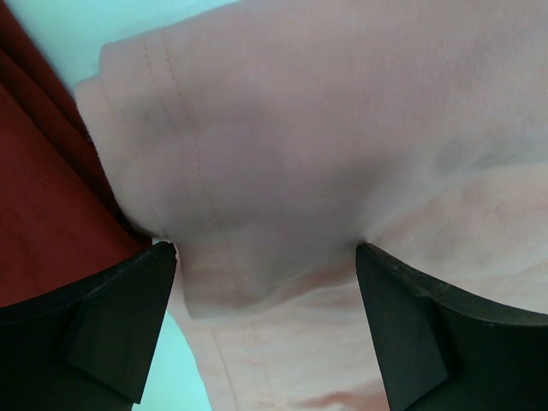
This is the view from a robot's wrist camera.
Compute the depth of pixel (x=260, y=104) in camera coordinates.
123 millimetres
Can you tell how far pixel (x=69, y=304) is from the camera?
80 millimetres
Estimate the camera's range to pixel (x=477, y=68).
114 millimetres
If I'm looking through this camera, how far away is pixel (x=290, y=56)?
116 millimetres
How far from the camera would you say pixel (x=414, y=176) is?
132 millimetres
